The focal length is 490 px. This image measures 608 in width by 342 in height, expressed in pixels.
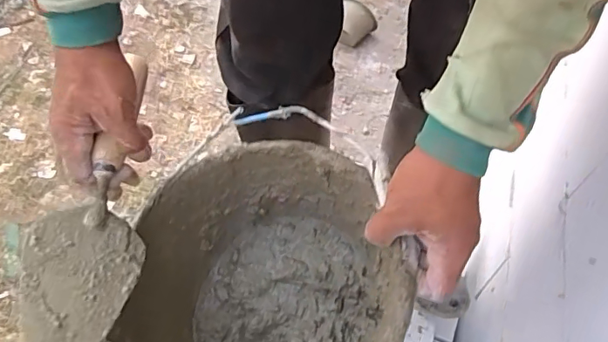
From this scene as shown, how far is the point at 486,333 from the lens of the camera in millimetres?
848

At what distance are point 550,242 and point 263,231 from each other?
0.399 meters

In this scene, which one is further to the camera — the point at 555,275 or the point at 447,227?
the point at 555,275

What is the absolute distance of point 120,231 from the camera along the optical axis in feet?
1.450

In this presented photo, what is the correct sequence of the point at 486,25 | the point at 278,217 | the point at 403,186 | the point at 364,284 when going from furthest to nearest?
1. the point at 278,217
2. the point at 364,284
3. the point at 403,186
4. the point at 486,25

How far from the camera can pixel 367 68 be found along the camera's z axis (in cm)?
254.0

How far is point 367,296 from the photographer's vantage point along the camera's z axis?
0.529 metres

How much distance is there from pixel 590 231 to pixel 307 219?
1.076 feet

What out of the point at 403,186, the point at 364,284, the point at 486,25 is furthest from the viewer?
the point at 364,284

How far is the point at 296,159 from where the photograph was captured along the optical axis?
0.520 metres

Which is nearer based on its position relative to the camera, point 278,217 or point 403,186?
point 403,186

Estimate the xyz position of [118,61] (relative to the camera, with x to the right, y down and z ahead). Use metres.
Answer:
(-0.152, -0.089, 0.421)

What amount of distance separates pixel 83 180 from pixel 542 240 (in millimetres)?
604

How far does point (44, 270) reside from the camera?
388mm

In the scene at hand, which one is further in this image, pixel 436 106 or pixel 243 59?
pixel 243 59

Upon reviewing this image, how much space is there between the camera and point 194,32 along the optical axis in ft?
8.555

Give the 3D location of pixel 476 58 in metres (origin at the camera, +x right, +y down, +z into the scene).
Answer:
(0.119, -0.076, 0.336)

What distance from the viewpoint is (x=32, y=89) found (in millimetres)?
2326

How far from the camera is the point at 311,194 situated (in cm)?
53.9

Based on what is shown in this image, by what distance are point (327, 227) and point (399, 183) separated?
20.0 centimetres

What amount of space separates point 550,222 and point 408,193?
41.8cm

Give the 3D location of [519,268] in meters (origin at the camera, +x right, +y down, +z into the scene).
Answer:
(0.341, 0.154, 0.752)

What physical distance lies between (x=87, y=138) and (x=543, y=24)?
362 millimetres
